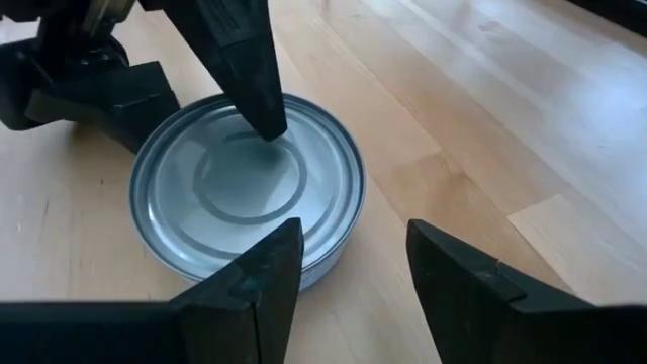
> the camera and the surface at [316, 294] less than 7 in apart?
Yes
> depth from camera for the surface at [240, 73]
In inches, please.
4.8 in
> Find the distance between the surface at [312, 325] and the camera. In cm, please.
10.9 cm
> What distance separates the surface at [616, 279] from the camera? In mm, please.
121 mm
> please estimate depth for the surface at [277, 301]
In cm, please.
7.4 cm
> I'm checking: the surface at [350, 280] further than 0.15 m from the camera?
No
